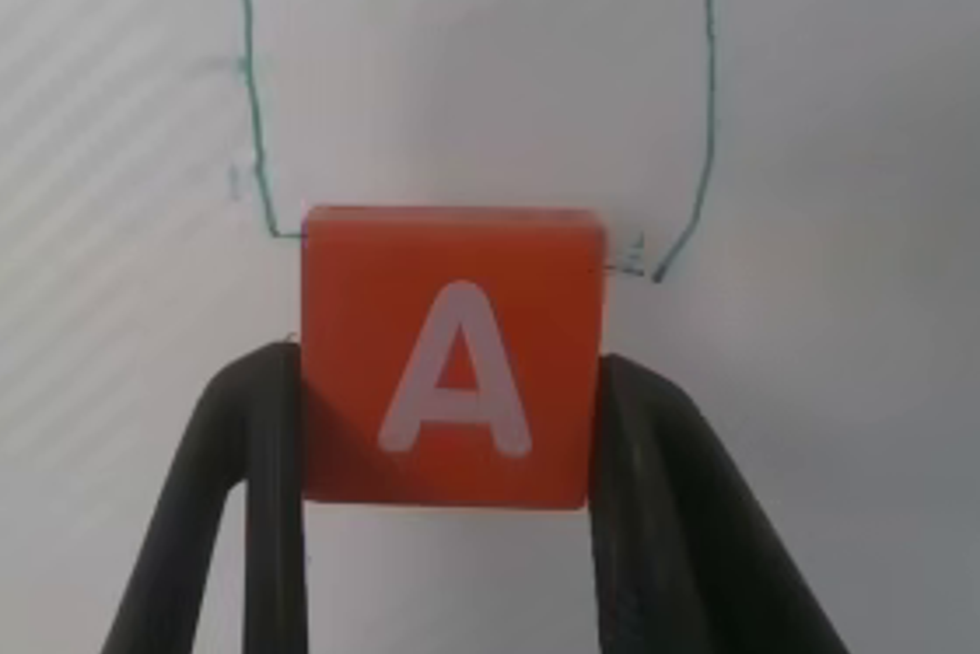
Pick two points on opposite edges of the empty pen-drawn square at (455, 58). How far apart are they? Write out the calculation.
Physical span ≈ 5.8 cm
Opposite edges: (243, 56), (709, 62)
Apparent span = √((709 − 243)² + (62 − 56)²) = 466 px
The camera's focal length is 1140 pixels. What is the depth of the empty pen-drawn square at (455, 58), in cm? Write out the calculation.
Distance from the camera = focal length × physical span ÷ apparent span = 1140 × 5.8 ÷ 466 = 14.2 cm
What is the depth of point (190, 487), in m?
0.105
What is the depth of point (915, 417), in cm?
15.2
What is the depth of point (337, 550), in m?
0.166
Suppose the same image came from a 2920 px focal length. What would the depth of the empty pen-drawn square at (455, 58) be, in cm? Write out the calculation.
Distance from the camera = focal length × physical span ÷ apparent span = 2920 × 5.8 ÷ 466 = 36.3 cm
